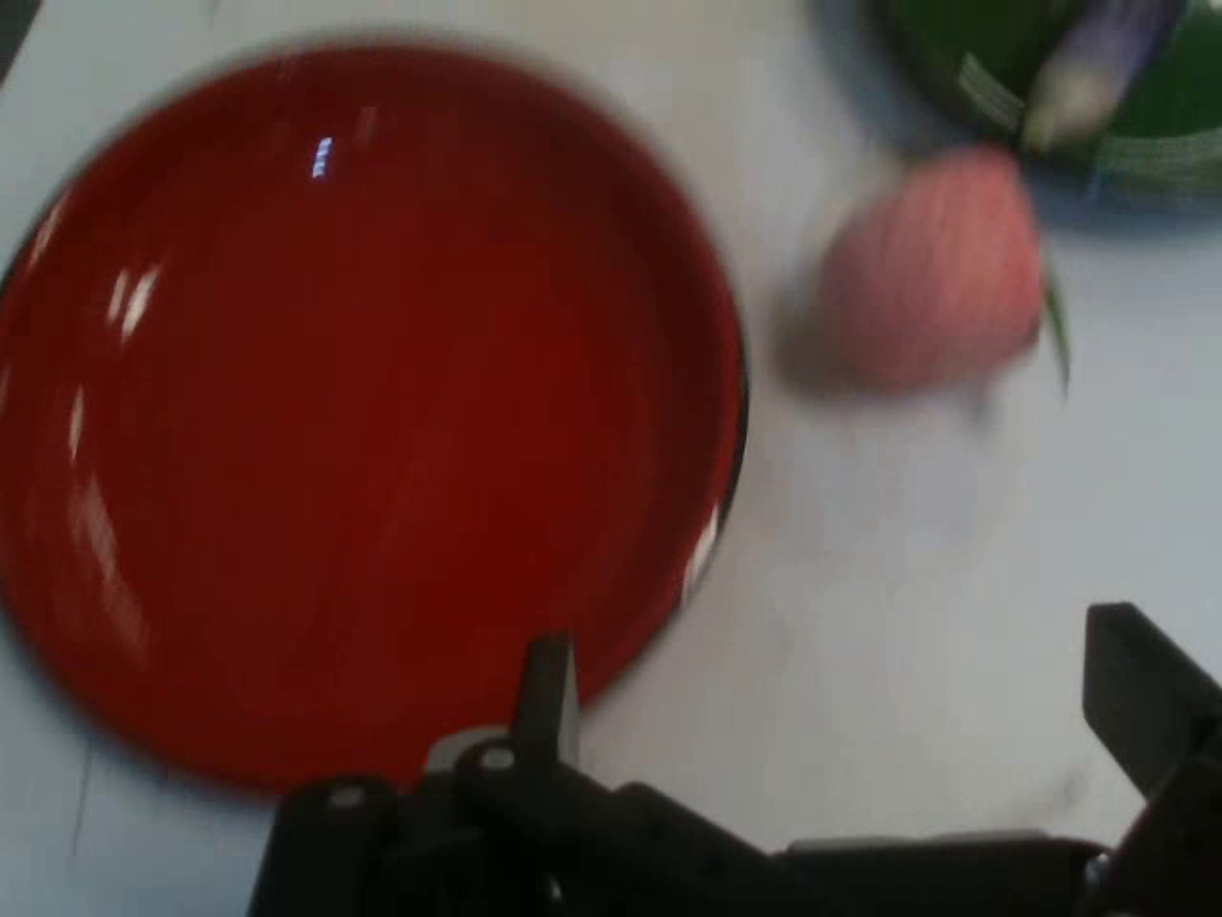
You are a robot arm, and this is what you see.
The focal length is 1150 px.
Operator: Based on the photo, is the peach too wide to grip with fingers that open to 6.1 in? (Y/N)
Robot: N
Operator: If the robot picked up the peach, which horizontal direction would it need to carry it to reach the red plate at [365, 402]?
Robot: left
